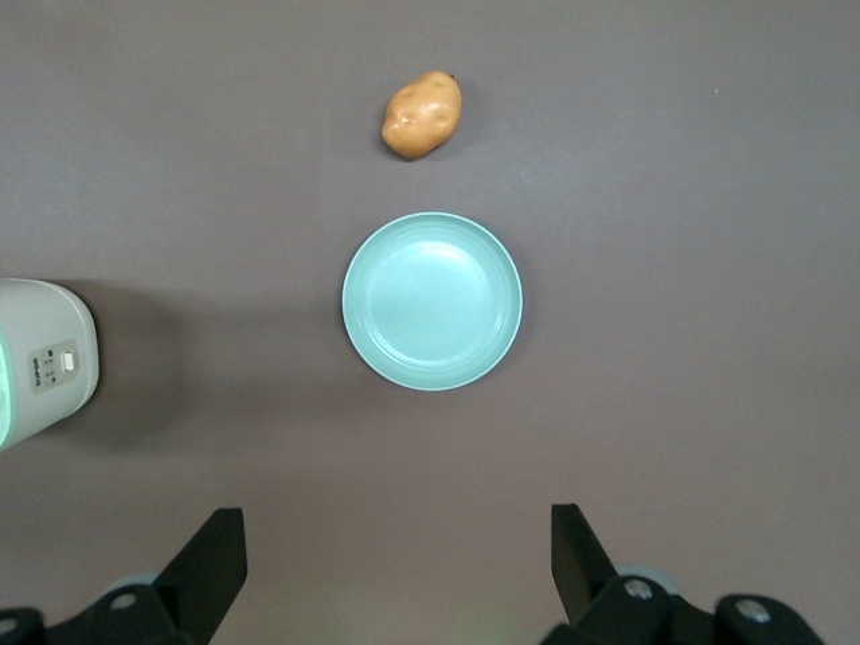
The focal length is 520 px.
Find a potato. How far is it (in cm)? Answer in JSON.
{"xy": [421, 114], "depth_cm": 50.6}
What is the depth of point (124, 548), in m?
0.634
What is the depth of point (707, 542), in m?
0.644
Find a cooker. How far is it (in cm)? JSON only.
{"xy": [40, 371], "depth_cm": 48.6}
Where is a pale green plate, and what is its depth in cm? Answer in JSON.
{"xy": [433, 301], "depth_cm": 58.3}
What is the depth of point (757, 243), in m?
0.584
